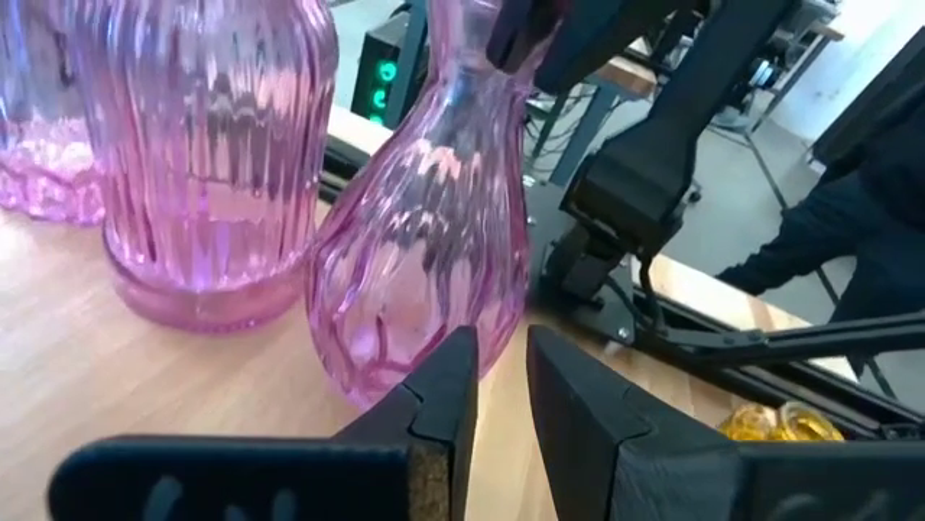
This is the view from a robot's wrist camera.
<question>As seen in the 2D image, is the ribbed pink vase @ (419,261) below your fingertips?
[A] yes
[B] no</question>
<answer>B</answer>
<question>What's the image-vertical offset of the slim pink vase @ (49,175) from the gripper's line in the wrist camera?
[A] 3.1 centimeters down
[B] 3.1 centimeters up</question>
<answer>B</answer>
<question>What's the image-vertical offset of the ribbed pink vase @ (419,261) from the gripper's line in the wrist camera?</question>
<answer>2.0 centimeters up</answer>
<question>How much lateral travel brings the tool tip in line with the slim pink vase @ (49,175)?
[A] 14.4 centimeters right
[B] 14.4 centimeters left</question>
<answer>B</answer>
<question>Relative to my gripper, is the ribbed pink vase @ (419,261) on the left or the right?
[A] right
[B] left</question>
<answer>B</answer>
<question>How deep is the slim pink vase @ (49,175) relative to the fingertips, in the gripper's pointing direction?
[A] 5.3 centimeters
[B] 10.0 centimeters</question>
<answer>A</answer>
